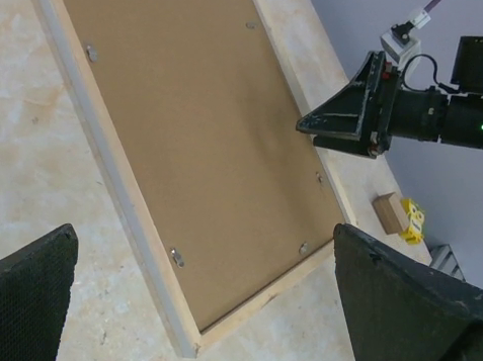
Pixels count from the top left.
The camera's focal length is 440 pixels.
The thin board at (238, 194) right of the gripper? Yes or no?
Yes.

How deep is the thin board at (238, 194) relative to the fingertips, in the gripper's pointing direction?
9.8 inches.

